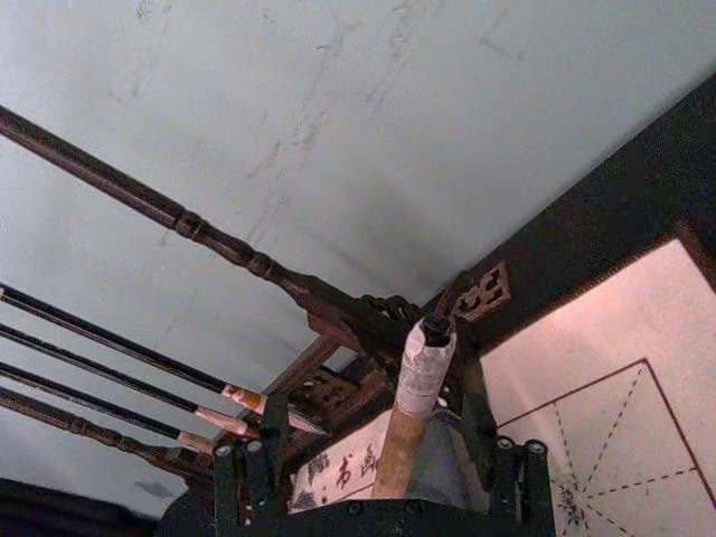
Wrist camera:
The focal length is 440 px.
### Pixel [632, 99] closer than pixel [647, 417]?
No

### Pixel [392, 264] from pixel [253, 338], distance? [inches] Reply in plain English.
Around 7.2 inches, point to point.

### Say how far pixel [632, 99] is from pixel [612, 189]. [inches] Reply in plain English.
Around 2.2 inches, point to point.

